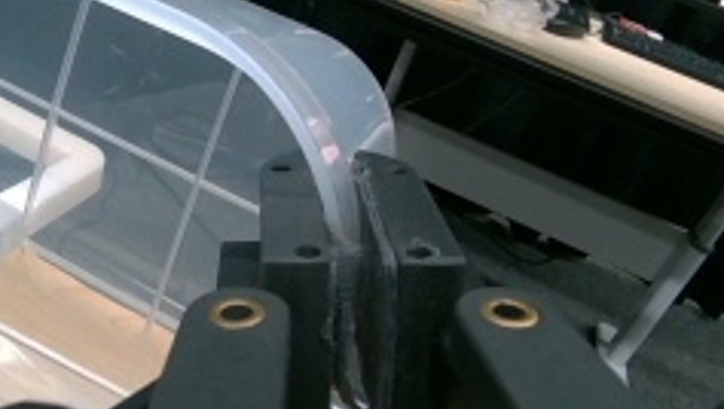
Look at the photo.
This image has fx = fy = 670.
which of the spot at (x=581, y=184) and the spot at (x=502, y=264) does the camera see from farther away spot at (x=502, y=264)
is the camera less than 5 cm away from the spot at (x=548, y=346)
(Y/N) N.
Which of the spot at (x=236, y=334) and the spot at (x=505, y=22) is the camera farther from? spot at (x=505, y=22)
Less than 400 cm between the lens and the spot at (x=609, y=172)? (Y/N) Y.
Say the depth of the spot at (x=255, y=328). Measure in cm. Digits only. 6.8
